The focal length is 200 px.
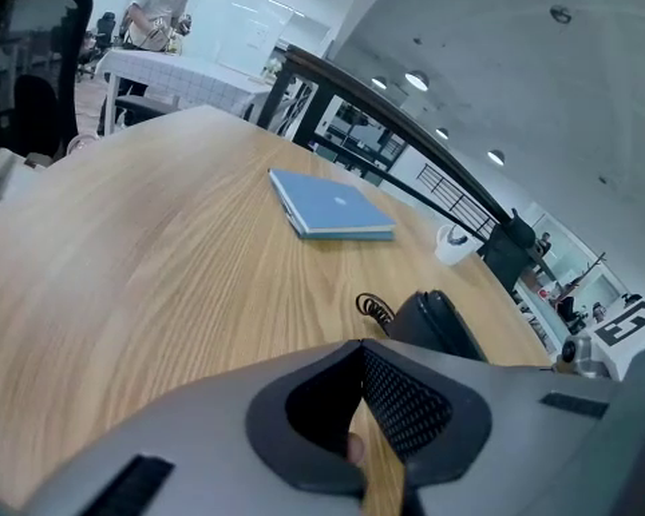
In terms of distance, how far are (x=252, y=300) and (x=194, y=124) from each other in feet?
1.295

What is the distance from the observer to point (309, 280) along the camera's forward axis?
0.708 feet

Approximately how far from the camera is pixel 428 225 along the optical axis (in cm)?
63.4

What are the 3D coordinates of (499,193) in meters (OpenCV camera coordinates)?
(5.068, -1.856, 4.330)

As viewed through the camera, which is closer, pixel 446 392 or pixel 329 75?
pixel 446 392

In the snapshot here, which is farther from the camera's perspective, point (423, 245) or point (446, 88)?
point (446, 88)

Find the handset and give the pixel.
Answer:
(440, 322)

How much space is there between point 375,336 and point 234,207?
217 mm

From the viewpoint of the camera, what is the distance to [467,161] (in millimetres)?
5011

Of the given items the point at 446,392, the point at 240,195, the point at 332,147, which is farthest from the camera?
the point at 332,147

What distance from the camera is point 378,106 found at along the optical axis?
1.869 ft

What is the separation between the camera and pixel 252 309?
0.163 m

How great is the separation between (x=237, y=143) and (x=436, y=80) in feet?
18.756

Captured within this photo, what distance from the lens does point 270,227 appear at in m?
0.243

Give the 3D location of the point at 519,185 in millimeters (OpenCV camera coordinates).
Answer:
(5392, -1993, 3804)

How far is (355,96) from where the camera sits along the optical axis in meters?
0.553

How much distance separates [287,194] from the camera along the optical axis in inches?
10.75

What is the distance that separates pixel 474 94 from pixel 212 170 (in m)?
5.515
